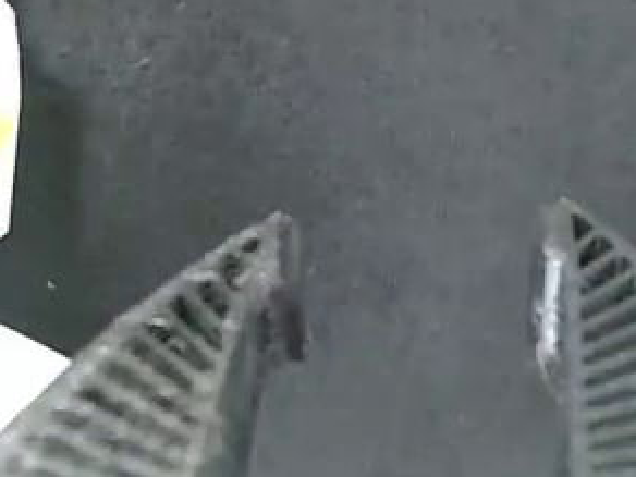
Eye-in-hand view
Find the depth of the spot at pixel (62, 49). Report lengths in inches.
9.1 inches from the camera.

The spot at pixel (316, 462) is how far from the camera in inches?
Depth: 8.6 inches.

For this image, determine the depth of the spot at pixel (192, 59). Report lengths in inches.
Approximately 9.2 inches.

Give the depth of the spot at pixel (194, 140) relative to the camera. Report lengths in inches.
Close to 9.0 inches.

